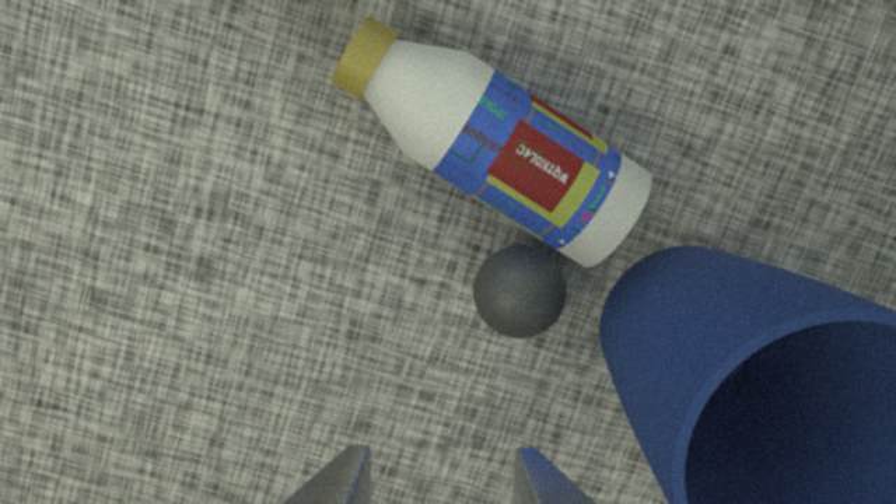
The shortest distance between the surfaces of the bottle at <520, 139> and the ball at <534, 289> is 0.004 metres.
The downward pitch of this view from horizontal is 77 deg.
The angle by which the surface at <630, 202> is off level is 22 deg.
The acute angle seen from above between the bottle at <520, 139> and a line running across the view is 32 deg.
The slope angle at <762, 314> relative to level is 89 deg.
